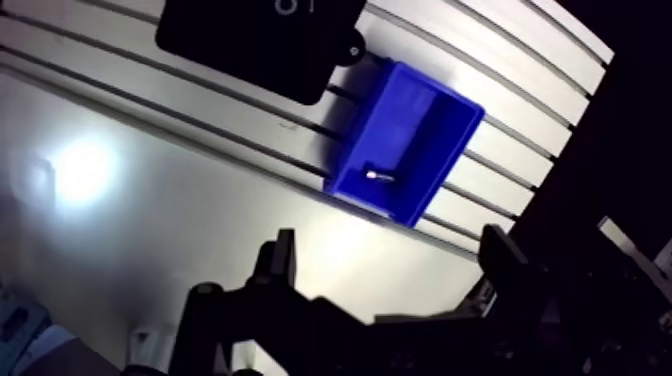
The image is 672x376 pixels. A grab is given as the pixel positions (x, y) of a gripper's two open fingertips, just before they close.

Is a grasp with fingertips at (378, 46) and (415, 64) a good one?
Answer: No

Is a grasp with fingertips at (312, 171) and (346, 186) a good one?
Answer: No

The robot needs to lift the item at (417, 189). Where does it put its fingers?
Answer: [[342, 115], [378, 132]]

